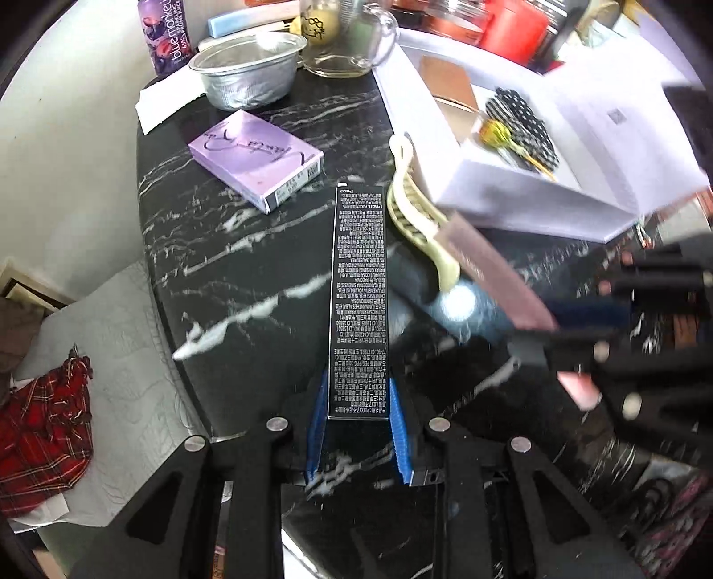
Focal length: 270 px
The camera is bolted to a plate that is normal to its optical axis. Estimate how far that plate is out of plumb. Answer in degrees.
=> 70
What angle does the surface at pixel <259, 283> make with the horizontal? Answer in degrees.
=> 0
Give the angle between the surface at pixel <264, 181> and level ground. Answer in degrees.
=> 1
